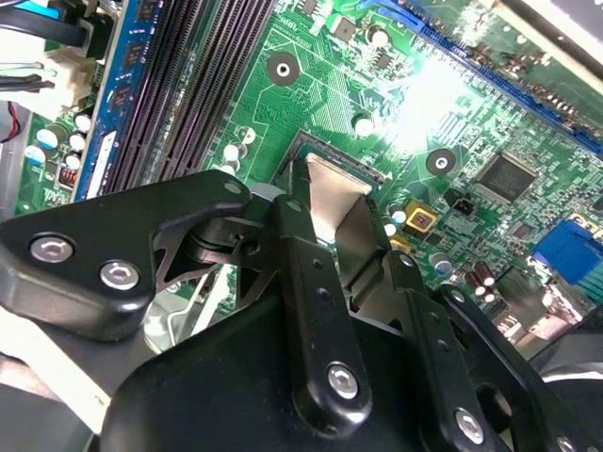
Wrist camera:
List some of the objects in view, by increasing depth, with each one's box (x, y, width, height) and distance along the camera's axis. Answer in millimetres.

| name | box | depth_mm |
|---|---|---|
| black cable | [0, 8, 88, 39] | 96 |
| blue RAM module | [73, 0, 91, 201] | 110 |
| black cable | [0, 81, 54, 11] | 116 |
| white cable connector | [2, 48, 94, 73] | 122 |
| green motherboard | [17, 0, 586, 287] | 160 |
| green motherboard | [15, 112, 61, 103] | 164 |

